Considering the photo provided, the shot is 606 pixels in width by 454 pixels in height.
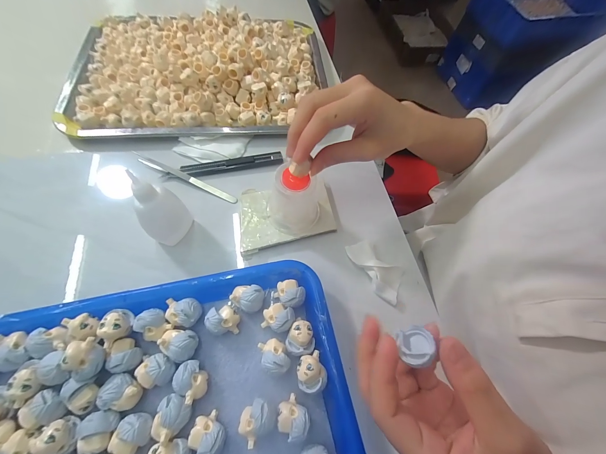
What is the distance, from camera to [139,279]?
254mm

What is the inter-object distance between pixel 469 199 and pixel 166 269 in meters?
0.338

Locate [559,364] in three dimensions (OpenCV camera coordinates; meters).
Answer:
(0.160, 0.086, 0.161)

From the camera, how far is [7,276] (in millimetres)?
248

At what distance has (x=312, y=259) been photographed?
10.94 inches

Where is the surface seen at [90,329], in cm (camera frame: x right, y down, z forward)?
(-16.9, 8.2, 20.5)

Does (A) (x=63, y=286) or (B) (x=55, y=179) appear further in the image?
(B) (x=55, y=179)

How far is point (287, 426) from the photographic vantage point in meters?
0.190

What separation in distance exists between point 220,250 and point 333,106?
0.587 feet

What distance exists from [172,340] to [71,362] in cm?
6.3

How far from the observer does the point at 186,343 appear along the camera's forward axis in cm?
20.7

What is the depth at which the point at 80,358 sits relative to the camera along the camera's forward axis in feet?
0.605

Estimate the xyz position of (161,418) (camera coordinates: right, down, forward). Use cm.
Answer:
(-10.2, 13.8, 18.5)

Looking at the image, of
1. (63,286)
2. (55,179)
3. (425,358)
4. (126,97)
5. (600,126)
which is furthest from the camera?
(126,97)

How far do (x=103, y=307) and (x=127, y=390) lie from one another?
69 millimetres

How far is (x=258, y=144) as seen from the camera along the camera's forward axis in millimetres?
343

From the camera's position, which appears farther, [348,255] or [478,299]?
[348,255]

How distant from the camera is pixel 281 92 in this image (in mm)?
345

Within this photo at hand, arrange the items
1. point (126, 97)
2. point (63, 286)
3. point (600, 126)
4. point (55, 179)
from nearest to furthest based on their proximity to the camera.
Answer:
point (600, 126), point (63, 286), point (55, 179), point (126, 97)

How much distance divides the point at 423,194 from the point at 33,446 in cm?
72.0

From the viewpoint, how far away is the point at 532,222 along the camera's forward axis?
0.184 metres

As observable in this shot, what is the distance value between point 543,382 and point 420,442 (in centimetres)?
10.0

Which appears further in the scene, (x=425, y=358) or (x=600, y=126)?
(x=600, y=126)
